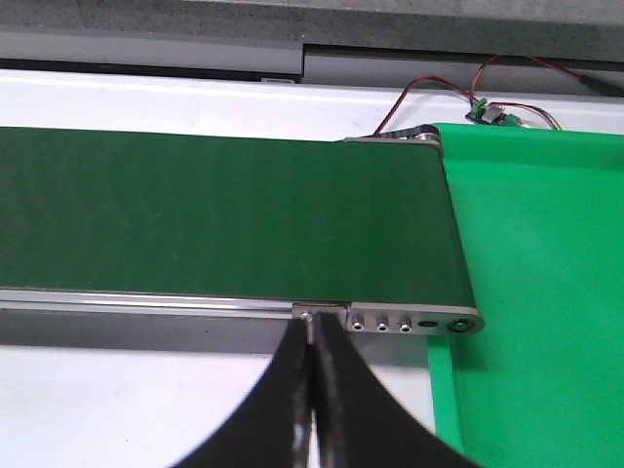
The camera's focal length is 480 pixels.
Operator: Answer this for the image: the surface at (45, 31) closer to the camera than the surface at (451, 329)? Return a boolean.
Robot: False
Operator: Which is at a greater distance from the camera, the surface at (567, 135) or the surface at (93, 156)?
Robot: The surface at (567, 135).
Operator: Farther one, the surface at (31, 132) or the surface at (310, 46)?
Robot: Looks like the surface at (310, 46).
